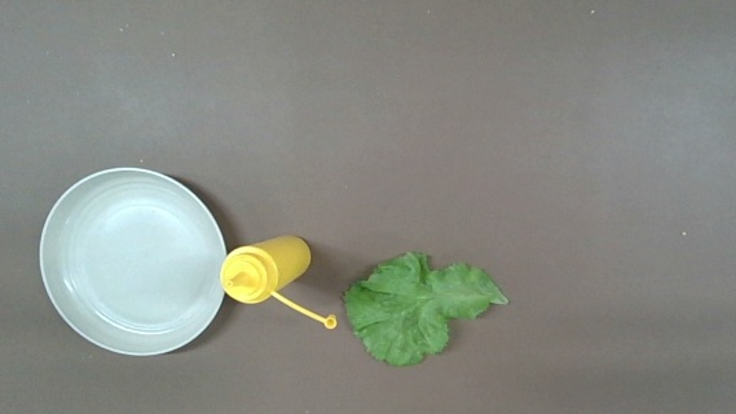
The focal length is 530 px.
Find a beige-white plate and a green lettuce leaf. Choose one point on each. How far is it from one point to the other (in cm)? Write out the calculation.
Beige-white plate: pixel (132, 262), depth ≈ 57.1 cm
Green lettuce leaf: pixel (416, 308), depth ≈ 56.3 cm
Gap in the image plane ≈ 31.0 cm
Depth gap = 57.1 - 56.3 = 0.8 cm
Total distance = √(gap in the image plane² + depth gap²) = √(31.0² + 0.8²) = 31.0 cm
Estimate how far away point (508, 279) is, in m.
0.57
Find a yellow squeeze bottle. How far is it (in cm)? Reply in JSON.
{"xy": [264, 270], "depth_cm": 42.3}
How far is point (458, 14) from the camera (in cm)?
53.6
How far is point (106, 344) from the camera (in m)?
0.57
